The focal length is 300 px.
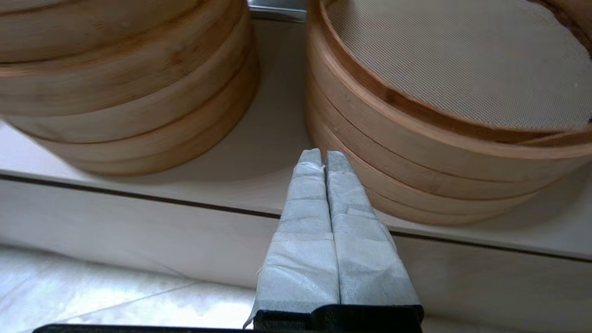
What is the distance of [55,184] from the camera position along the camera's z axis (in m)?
0.356

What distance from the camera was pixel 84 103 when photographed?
0.717 feet

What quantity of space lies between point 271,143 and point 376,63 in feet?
0.464

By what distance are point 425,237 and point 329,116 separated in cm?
16.8

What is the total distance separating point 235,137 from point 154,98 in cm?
11.4

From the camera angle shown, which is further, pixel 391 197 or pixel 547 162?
pixel 391 197

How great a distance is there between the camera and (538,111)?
0.770 feet

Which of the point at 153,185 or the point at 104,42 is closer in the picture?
the point at 104,42

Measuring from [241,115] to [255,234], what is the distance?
5.88 inches

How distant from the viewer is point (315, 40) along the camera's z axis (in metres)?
0.232

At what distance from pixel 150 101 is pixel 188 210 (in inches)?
6.19

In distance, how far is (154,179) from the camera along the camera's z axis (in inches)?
12.83

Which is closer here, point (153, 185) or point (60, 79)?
point (60, 79)

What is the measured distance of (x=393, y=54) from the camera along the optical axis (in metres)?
0.265

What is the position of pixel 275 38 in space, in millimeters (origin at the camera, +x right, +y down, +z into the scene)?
(-28, -181, 409)

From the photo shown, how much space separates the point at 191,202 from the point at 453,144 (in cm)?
27.2

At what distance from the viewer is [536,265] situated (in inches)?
12.55

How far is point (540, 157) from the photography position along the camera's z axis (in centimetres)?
18.2

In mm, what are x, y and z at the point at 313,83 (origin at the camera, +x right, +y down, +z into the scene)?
(15, -74, 256)

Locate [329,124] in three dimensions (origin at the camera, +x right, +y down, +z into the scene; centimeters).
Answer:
(2.9, -4.1, 26.5)

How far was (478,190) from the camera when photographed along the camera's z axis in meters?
0.222
